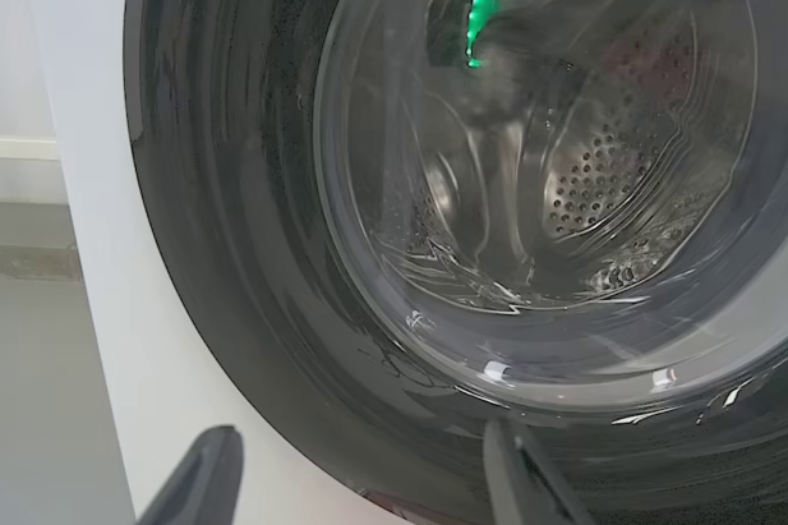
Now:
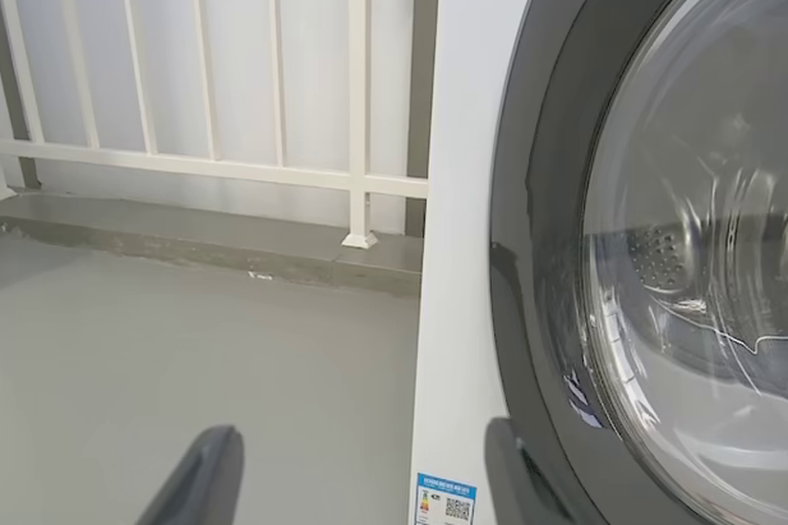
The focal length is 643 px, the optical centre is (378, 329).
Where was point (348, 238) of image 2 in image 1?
hidden
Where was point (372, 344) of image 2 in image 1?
hidden
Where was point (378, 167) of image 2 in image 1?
hidden
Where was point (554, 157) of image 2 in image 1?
[233, 111]
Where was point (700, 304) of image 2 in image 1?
[452, 288]
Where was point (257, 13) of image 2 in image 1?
out of view
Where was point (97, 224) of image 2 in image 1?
out of view
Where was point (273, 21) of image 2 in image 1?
out of view
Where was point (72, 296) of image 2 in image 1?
out of view
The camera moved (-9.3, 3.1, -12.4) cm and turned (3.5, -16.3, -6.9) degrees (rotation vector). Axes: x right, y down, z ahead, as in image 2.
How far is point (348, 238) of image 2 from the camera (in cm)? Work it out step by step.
In image 1: hidden, so can't triangulate
Estimated depth: about 142.0 cm
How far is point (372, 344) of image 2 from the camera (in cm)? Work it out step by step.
In image 1: hidden, so can't triangulate
Estimated depth: about 116.8 cm
